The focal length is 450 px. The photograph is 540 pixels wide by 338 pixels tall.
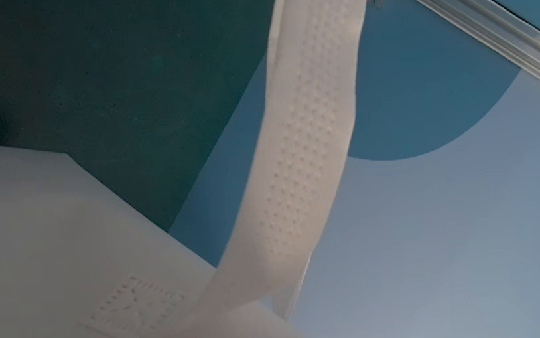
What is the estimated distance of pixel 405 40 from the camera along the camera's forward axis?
0.650 meters

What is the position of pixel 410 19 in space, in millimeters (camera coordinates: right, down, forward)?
(191, -178, 653)

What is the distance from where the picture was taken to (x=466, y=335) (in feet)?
1.894

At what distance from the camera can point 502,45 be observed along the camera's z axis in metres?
0.623

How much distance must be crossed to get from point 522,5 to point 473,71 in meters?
0.084

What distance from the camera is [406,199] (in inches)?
24.23

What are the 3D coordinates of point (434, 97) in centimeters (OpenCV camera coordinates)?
(22.5, -8.3, 63.3)

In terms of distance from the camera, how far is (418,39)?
2.124 ft

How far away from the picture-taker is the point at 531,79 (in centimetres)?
62.2

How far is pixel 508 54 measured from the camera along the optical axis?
62.4 centimetres

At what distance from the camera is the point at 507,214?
23.49 inches

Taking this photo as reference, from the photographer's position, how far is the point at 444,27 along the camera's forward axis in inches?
25.41

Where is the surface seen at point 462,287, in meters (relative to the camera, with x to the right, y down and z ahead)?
(0.268, 0.154, 0.588)
